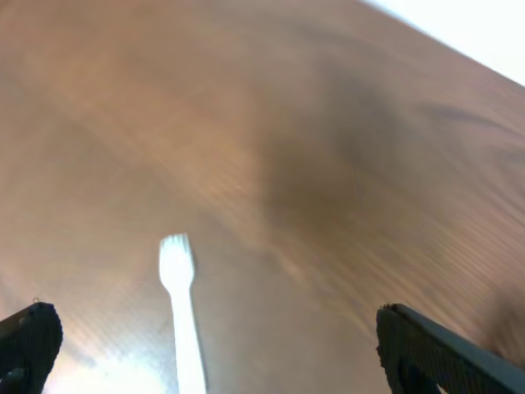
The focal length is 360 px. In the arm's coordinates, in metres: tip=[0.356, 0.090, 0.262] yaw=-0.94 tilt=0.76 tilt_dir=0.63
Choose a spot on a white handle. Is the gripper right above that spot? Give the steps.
White handle: pixel (188, 360)
Where the gripper would land: (212, 311)
Error right in the image ≈ -0.023 m
Error up in the image ≈ -0.045 m
Image right, in the arm's axes = (cos(yaw), sin(yaw)) = (cos(-0.94), sin(-0.94)) = (0.590, -0.808)
Image up, in the arm's axes = (-sin(yaw), cos(yaw)) = (0.808, 0.590)
Move = error right · image right + error up · image up = -0.023 · (0.590, -0.808) + (-0.045) · (0.808, 0.590) = (-0.050, -0.008) m
Goal = tip + move = (0.356, 0.090) + (-0.050, -0.008) = (0.306, 0.082) m
Distance to move = √((-0.050)² + (-0.008)²) = 0.051 m
Lined up (within 0.02 m)? 0.051 ≥ 0.02, so no
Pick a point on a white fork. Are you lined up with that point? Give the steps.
White fork: pixel (176, 267)
Where the gripper would land: (212, 311)
Error right in the image ≈ -0.038 m
Error up in the image ≈ 0.044 m
Image right, in the arm's axes = (cos(yaw), sin(yaw)) = (cos(-0.94), sin(-0.94)) = (0.590, -0.808)
Image up, in the arm's axes = (-sin(yaw), cos(yaw)) = (0.808, 0.590)
Move = error right · image right + error up · image up = -0.038 · (0.590, -0.808) + 0.044 · (0.808, 0.590) = (0.013, 0.057) m
Goal = tip + move = (0.356, 0.090) + (0.013, 0.057) = (0.369, 0.147) m
Distance to move = √(0.013² + 0.057²) = 0.058 m
Lined up (within 0.02 m)? 0.058 ≥ 0.02, so no
